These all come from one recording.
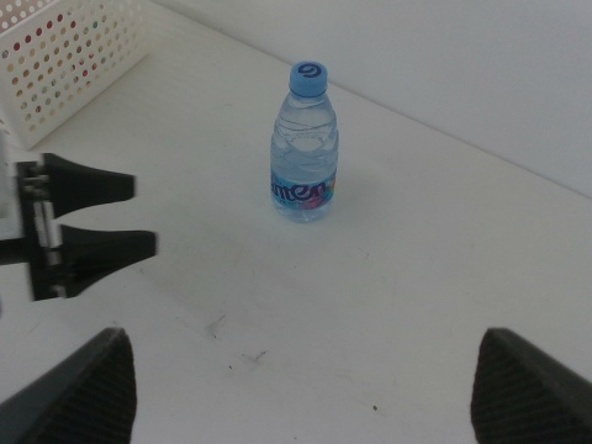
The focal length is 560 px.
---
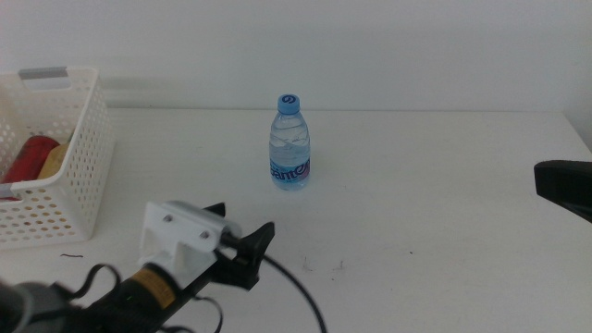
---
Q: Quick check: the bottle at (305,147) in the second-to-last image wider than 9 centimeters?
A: no
